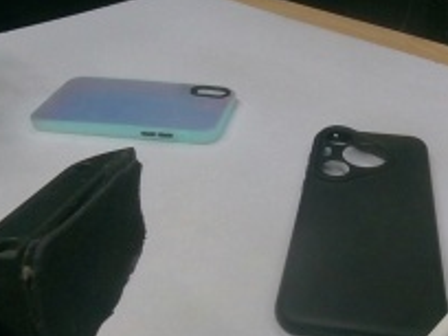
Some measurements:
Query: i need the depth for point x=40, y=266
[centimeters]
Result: 6.5
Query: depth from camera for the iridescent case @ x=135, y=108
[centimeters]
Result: 38.4
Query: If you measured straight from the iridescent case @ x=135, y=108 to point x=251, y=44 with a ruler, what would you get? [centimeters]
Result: 16.8
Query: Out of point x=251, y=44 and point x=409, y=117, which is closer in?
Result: point x=409, y=117
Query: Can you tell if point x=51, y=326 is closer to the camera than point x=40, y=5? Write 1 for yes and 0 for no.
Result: 1
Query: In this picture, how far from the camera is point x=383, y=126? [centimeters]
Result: 34.5
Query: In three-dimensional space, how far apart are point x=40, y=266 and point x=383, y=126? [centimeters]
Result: 31.7
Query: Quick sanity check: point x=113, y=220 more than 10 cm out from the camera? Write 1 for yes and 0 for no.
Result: 0
